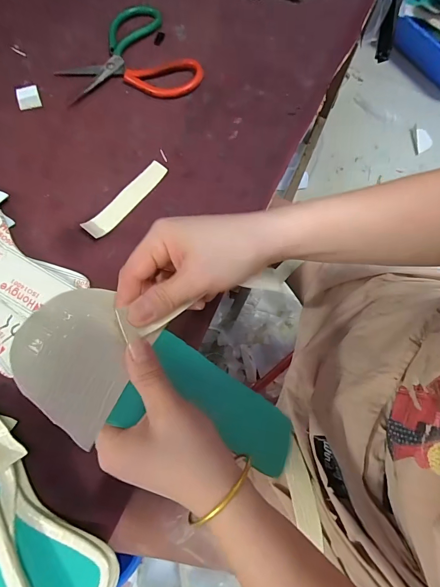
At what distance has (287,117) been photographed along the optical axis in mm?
441

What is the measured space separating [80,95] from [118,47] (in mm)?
89

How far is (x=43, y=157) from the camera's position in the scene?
1.377 ft

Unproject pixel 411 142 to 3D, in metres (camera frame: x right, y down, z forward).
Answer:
(0.710, -0.559, 1.252)

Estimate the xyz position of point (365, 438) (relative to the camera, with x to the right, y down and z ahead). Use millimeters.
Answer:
(126, 125, 291)

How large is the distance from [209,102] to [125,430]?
0.411m

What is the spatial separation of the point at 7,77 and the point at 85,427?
501mm

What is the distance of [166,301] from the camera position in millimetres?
238

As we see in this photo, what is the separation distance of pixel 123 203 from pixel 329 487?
381 mm

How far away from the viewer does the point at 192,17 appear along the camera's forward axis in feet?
1.566

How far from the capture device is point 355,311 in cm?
44.4

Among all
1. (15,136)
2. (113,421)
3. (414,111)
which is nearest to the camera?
(113,421)

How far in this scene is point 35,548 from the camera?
10.72 inches

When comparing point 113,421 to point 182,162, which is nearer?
point 113,421

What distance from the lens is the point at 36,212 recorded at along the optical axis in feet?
1.300

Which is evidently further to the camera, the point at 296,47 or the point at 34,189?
the point at 296,47

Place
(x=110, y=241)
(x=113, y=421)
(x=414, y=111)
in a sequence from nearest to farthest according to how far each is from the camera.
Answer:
(x=113, y=421), (x=110, y=241), (x=414, y=111)

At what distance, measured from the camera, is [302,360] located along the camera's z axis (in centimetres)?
45.1

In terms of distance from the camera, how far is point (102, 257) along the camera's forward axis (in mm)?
382

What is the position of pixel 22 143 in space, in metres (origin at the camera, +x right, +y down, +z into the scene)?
(-0.248, -0.188, 0.424)

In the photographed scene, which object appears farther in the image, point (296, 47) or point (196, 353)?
point (296, 47)

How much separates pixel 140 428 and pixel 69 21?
22.60 inches

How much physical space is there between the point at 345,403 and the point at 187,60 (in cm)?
46.3
